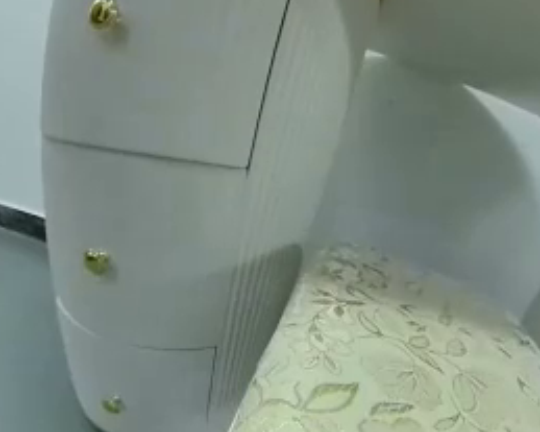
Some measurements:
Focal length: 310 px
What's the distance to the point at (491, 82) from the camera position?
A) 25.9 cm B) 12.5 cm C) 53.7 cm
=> C) 53.7 cm
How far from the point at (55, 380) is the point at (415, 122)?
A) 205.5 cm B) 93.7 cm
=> B) 93.7 cm
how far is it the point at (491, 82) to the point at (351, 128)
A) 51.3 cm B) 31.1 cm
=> B) 31.1 cm
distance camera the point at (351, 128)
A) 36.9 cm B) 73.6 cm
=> B) 73.6 cm
